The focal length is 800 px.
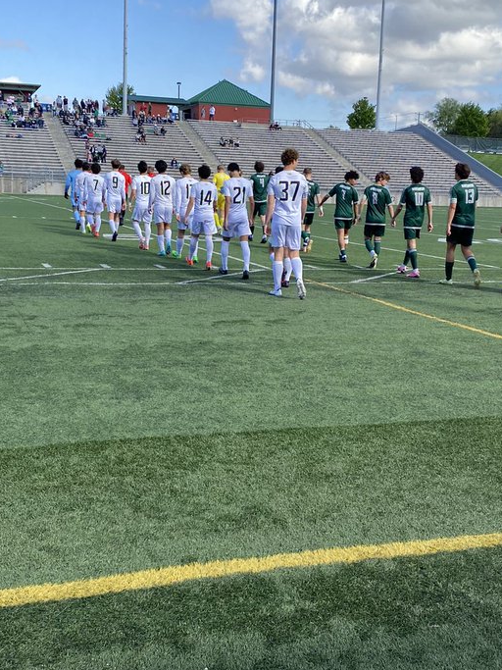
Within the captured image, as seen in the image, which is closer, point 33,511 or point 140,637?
point 140,637

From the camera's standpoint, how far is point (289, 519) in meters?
4.05

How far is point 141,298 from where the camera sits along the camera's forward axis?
431 inches

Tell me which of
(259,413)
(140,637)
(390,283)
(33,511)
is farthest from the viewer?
(390,283)

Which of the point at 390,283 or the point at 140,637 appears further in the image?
the point at 390,283

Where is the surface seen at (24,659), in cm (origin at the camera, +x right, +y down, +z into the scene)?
(-81, 116, 284)

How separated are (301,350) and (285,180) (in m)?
3.73

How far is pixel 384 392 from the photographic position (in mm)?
6523

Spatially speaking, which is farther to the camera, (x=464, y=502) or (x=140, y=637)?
(x=464, y=502)

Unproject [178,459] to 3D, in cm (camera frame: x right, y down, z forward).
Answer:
(-44, 75, 485)

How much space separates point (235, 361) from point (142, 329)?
178 centimetres

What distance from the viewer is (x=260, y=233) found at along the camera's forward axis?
72.0 ft

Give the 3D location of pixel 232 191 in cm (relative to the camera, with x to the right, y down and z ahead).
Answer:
(-30, -237, 1324)

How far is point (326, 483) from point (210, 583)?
1.31 m

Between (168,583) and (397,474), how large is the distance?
1.83 metres

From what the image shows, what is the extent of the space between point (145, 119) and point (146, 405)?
187 ft

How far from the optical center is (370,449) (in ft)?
16.9

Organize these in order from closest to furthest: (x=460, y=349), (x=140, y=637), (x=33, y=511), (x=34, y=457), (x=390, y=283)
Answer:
(x=140, y=637)
(x=33, y=511)
(x=34, y=457)
(x=460, y=349)
(x=390, y=283)

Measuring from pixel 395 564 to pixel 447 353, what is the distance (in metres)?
4.71

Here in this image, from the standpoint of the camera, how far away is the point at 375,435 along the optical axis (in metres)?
5.43

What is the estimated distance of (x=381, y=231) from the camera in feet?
50.7

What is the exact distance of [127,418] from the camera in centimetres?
563

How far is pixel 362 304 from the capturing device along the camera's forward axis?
1115cm
